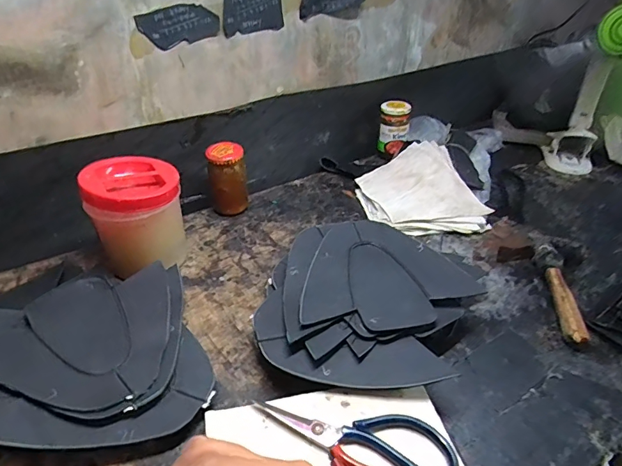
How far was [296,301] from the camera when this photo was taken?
20.20 inches

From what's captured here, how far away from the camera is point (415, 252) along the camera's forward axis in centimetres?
57.1

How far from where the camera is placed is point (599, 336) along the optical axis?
525 mm

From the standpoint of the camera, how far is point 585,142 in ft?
2.806

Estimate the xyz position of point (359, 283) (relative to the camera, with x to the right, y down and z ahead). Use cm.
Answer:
(5.9, 6.2, 53.2)

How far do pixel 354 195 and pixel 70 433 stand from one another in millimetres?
564

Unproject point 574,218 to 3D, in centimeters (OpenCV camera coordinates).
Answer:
(43.6, -2.4, 72.7)

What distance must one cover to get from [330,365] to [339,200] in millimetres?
401

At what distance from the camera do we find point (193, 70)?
2.285 ft

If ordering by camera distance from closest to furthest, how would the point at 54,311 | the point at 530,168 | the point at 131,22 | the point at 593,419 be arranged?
1. the point at 593,419
2. the point at 54,311
3. the point at 131,22
4. the point at 530,168

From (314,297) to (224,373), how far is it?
133 mm

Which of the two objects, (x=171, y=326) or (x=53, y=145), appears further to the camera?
(x=53, y=145)

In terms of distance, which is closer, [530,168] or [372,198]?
[372,198]

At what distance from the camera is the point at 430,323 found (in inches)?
19.47

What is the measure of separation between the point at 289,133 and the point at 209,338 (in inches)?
17.88

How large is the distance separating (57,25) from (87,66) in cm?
5.9

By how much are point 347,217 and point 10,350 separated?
1.647ft

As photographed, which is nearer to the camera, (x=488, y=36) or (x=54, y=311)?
(x=54, y=311)

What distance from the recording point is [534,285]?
0.618 m

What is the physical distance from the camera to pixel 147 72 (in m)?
0.664

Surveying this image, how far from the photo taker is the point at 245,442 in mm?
414

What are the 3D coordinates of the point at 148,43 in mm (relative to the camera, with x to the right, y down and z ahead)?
(-238, -278, 643)

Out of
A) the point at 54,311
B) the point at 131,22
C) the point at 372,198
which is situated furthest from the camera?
the point at 372,198
